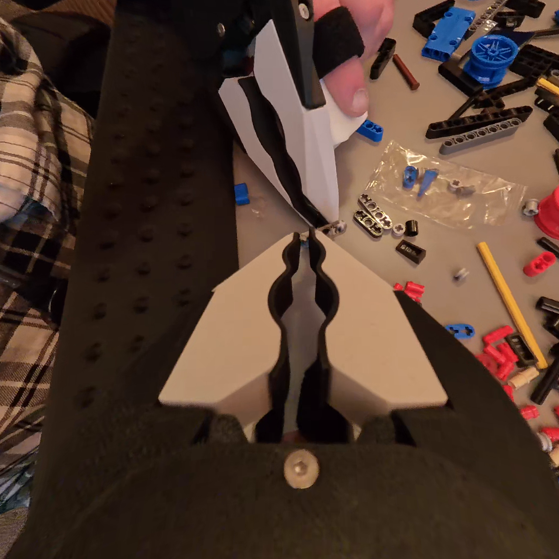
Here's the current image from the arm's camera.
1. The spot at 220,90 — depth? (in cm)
That's 17.6 cm.
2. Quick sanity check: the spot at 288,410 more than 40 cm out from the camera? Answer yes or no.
no
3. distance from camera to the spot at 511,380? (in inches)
Somewhere near 5.5 in.
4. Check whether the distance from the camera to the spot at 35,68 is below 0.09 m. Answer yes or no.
no
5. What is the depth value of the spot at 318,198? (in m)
About 0.165 m.
